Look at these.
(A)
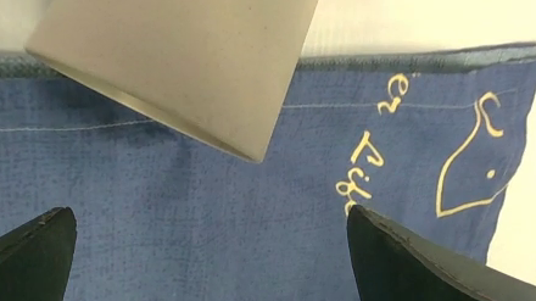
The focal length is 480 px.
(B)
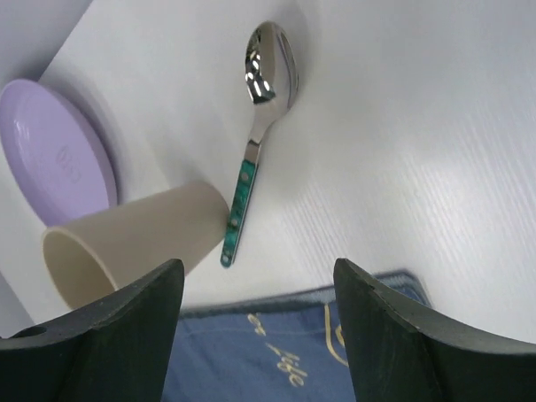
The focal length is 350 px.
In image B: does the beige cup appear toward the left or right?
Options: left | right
left
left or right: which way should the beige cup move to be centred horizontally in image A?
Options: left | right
right
